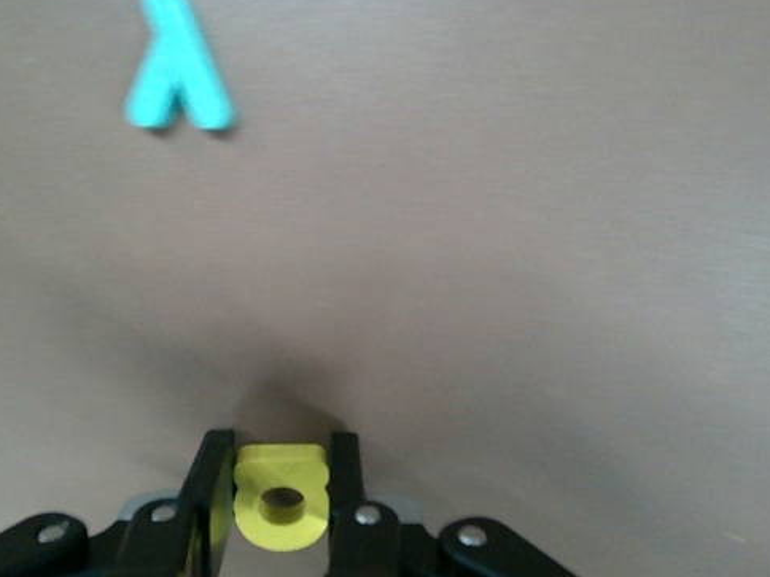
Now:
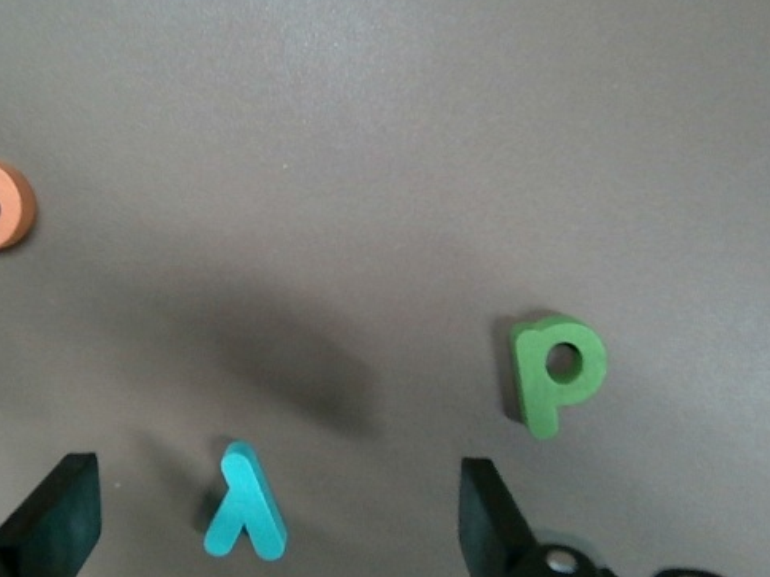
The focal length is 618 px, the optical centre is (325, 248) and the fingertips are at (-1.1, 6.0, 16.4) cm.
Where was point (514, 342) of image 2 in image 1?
out of view
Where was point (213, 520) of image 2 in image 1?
[136, 75]
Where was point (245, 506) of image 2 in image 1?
[172, 52]
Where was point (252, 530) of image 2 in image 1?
[182, 88]
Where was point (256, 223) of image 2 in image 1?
out of view
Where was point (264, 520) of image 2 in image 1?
[197, 75]
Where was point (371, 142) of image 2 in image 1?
out of view
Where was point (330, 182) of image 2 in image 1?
out of view
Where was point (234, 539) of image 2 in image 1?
[163, 103]
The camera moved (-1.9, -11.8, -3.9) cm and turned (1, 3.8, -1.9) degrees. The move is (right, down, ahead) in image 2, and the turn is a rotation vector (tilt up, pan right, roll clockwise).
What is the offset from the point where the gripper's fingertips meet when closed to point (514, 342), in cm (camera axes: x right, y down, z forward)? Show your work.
Same point in image 1: out of view, so can't triangulate
Depth by eye: about 17.2 cm
Right of the camera = (x - centre x) * depth / focal length = (514 - 325) * 17.2 / 618 = 5.3 cm
Down from the camera = (y - centre y) * depth / focal length = (342 - 248) * 17.2 / 618 = 2.6 cm
Offset = (right, down, depth) - fingertips = (5.3, 2.6, 17.2) - (-1.1, 6.0, 16.4) = (6.4, -3.4, 0.8) cm
Between the fingers? no
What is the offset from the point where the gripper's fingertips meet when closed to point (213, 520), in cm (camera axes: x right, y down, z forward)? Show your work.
Same point in image 1: (136, 75)
Lens distortion: small
Corrected for the turn = (136, 75) rotated by (-1, -3.8, 1.9) degrees = (97, 76)
Shift in y = 76 - 520 = -444 px
Pixels from centre = 76 - 248 = -172 px
Depth = (focal length * move down - pixels from centre * move ahead) / shift = (618 * (-11.8) - (-172) * (-3.9)) / (-444) = (-7292.4 - 670.8) / (-444) = -7963.2 / (-444) = 17.9 cm
Right of the camera = (x - centre x) * depth / focal length = (213 - 325) * 17.9 / 618 = -3.2 cm
Down from the camera = (y - centre y) * depth / focal length = (520 - 248) * 17.9 / 618 = 7.9 cm
Offset = (right, down, depth) - fingertips = (-3.2, 7.9, 17.9) - (-1.1, 6.0, 16.4) = (-2.1, 1.9, 1.5) cm
Between the fingers? no
